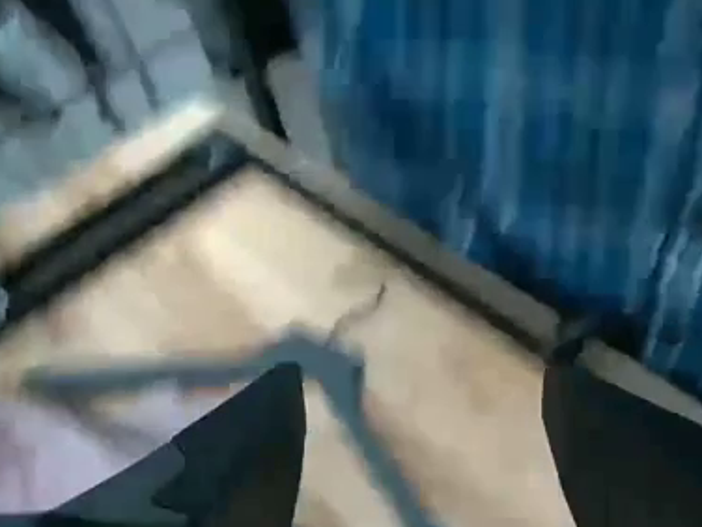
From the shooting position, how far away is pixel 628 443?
0.08m

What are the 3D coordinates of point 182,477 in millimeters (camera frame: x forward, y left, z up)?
(63, 18, -22)

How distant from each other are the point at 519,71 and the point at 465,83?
44 mm

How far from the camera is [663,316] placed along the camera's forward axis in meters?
0.38

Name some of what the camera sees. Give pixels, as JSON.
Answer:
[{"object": "thin dark hanger", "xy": [323, 354]}]

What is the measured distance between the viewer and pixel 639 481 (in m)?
0.07

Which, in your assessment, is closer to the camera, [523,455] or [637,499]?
[637,499]

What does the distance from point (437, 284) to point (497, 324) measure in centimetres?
6.9

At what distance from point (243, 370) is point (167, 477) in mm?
485

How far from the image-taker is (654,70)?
11.68 inches

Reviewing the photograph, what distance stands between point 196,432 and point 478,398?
42.1cm

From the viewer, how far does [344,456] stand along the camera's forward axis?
1.507 feet

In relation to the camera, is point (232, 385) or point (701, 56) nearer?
point (701, 56)

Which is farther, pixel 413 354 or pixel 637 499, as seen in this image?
pixel 413 354

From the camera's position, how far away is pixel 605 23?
30.3cm

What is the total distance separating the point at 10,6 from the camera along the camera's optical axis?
0.30 m

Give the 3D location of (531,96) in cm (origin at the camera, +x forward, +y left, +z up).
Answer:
(36.1, -10.8, 10.0)

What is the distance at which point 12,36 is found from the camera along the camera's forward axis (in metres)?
0.31
